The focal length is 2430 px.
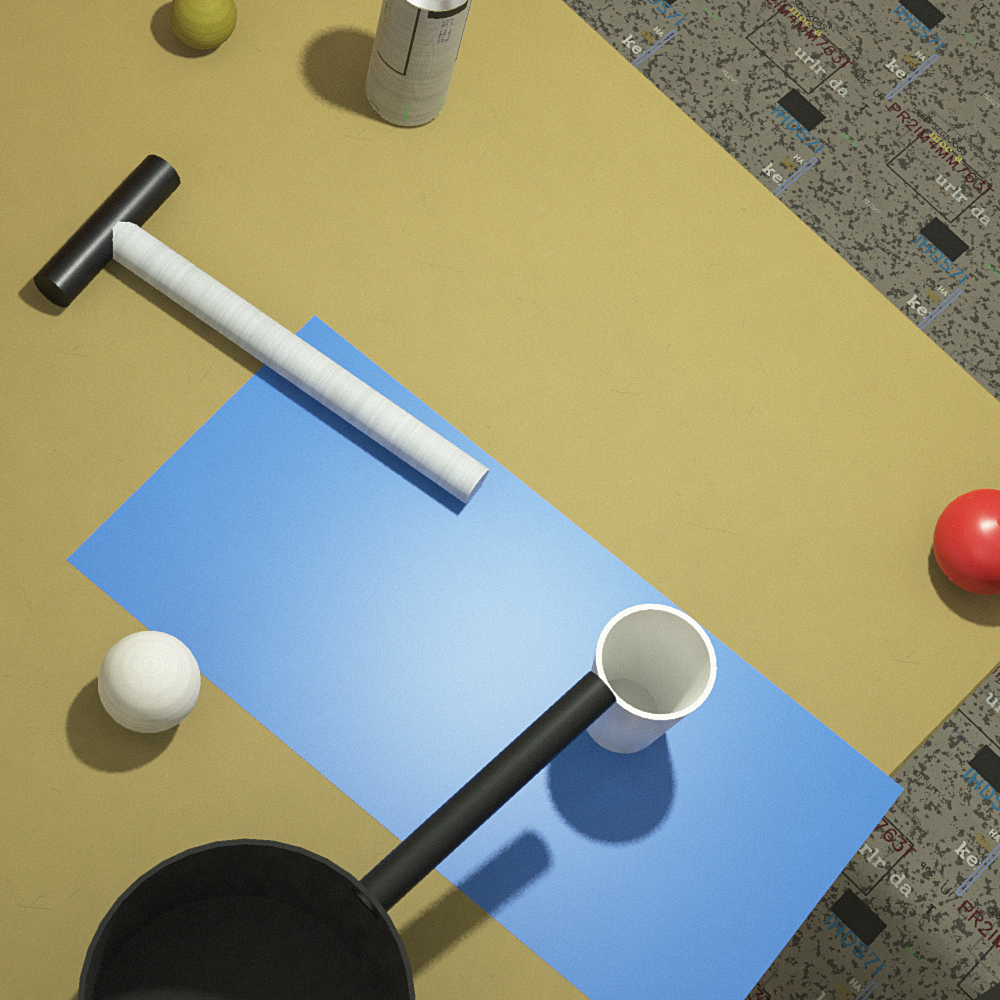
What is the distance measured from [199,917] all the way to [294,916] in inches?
2.05

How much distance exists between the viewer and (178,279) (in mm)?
1466

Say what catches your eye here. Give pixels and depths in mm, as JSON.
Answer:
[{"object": "ball", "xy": [149, 682], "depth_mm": 1327}, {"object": "hammer", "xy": [242, 324], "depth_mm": 1461}]

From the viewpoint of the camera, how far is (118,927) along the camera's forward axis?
126.9 centimetres

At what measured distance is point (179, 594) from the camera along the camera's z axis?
1409 mm

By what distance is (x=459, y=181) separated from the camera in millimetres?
1557

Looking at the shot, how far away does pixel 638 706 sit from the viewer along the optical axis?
1.42 m

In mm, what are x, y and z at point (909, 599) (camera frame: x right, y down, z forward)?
(250, 61, 1487)

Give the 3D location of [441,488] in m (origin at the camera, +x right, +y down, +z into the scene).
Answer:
(-0.035, -0.007, 1.465)

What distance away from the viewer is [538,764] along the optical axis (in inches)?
50.59

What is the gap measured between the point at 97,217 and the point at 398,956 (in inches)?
19.68

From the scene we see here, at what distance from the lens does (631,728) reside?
135.7 cm

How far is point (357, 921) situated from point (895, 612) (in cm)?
39.9

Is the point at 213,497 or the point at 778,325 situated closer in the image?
the point at 213,497

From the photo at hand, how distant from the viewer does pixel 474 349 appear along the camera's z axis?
4.948ft

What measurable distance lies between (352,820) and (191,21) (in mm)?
519

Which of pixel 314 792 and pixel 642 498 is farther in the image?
pixel 642 498

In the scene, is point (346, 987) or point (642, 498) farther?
point (642, 498)
